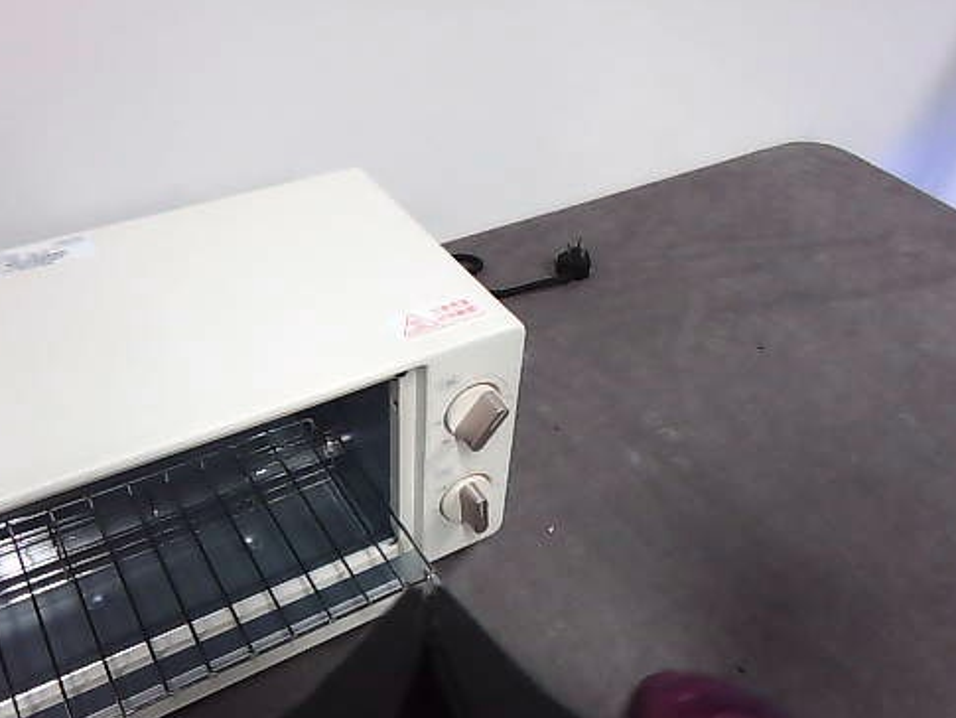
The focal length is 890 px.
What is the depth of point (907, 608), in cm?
60.6
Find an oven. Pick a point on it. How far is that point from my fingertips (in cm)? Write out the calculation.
Where the fingertips would meet: at (432, 652), depth ~ 12.3 cm
Oven: at (109, 466), depth ~ 40.6 cm
Ahead = object depth - fingertip depth = 40.6 - 12.3 = 28.3 cm
Right of the fingertips ~ -14.4 cm
Down from the fingertips ~ -1.6 cm
Distance = sqrt(ahead**2 + right**2 + down**2) = sqrt(28.3**2 + (-14.4)**2 + (-1.6)**2) = 31.8 cm
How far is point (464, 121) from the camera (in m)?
0.855
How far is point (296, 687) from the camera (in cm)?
55.7
